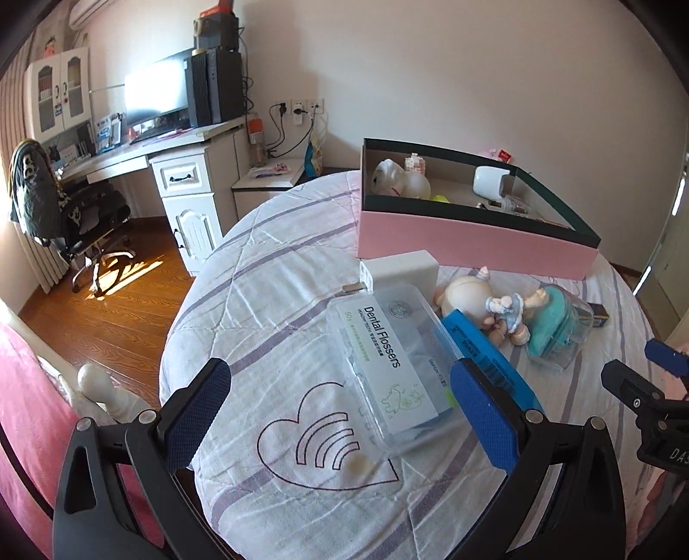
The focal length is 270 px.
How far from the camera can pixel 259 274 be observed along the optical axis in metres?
0.207

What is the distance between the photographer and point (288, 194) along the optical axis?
12.96 inches

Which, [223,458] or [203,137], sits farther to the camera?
[203,137]

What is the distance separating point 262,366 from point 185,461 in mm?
87

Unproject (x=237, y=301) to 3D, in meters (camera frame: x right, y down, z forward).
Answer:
(-0.074, 0.013, 0.184)

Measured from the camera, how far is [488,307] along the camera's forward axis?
0.493ft

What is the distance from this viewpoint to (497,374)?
0.122 metres

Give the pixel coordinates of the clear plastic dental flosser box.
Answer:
[388,362]

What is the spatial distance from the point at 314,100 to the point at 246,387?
1415mm

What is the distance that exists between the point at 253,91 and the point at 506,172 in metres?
1.356

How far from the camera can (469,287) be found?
0.160 meters

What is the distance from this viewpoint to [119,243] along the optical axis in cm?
145.4

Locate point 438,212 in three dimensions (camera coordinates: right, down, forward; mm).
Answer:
(81, -57, 199)

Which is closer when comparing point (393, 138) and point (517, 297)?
point (517, 297)

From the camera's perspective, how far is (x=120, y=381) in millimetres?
802

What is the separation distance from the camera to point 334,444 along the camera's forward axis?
115mm

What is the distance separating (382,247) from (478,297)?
9.6 centimetres

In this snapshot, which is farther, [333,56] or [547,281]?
[333,56]
